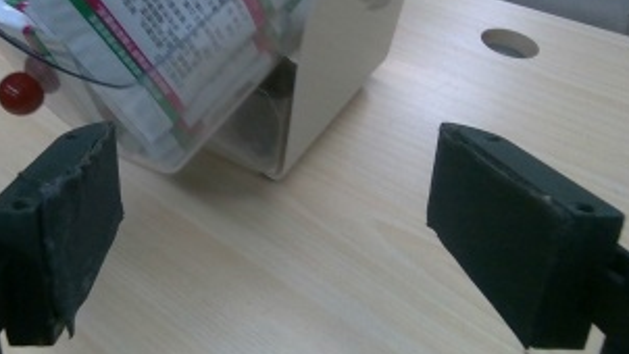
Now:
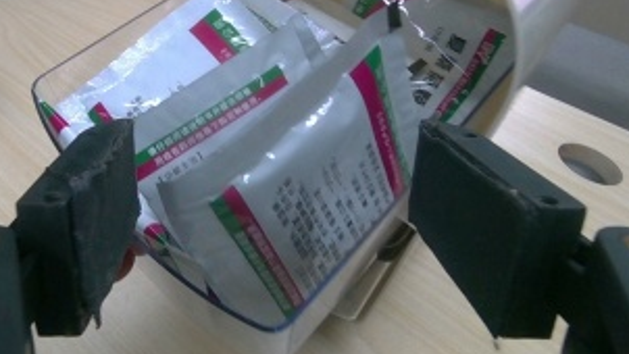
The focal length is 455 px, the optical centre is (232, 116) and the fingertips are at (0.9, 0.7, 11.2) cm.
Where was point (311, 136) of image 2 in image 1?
out of view
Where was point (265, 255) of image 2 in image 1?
[121, 39]
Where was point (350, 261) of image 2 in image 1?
[212, 60]
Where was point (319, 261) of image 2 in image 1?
[177, 53]
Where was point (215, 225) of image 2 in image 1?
[69, 8]
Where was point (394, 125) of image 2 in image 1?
out of view
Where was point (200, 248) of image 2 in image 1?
[63, 31]
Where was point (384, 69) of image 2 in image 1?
out of view
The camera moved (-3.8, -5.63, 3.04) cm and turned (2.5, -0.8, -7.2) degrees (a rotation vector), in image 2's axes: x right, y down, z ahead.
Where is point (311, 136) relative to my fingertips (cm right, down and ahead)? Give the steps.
Match in image 1: out of view, so can't triangulate
Depth by eye ≈ 11.2 cm
Right of the camera = (x - centre x) · depth / focal length = (311 - 232) · 11.2 / 455 = 1.9 cm
Down from the camera = (y - centre y) · depth / focal length = (136 - 116) · 11.2 / 455 = 0.5 cm
Offset = (right, down, depth) - fingertips = (1.9, 0.5, 11.2) - (0.9, 0.7, 11.2) = (1.0, -0.2, 0.0) cm
Between the fingers? yes
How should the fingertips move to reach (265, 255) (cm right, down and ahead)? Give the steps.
Match in image 1: (121, 39)
Lens distortion: small
With the camera's turn undone = (121, 39) rotated by (-2.5, 0.8, 7.2) degrees = (138, 47)
Parallax in y = 47 - 255 = -208 px
Pixels from centre = 47 - 116 = -69 px
Depth = (focal length · move down - pixels from centre · move ahead) / parallax = (455 · (-5.63) - (-69) · 3.04) / (-208) = (-2561.65 - (-209.76)) / (-208) = -2351.89 / (-208) = 11.3 cm
Right of the camera = (x - centre x) · depth / focal length = (265 - 232) · 11.3 / 455 = 0.8 cm
Down from the camera = (y - centre y) · depth / focal length = (255 - 116) · 11.3 / 455 = 3.5 cm
Offset = (right, down, depth) - fingertips = (0.8, 3.5, 11.3) - (0.9, 0.7, 11.2) = (-0.1, 2.8, 0.1) cm
Between the fingers? no
